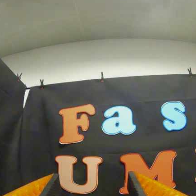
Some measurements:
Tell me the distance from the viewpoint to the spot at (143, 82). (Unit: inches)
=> 38.4 inches
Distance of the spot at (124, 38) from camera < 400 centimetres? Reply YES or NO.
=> YES
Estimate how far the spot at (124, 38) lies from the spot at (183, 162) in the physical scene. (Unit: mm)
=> 2372 millimetres
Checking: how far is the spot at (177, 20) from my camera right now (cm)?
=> 179.4 centimetres
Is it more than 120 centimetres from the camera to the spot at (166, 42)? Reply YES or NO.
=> YES
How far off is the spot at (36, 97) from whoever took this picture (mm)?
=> 1070 millimetres
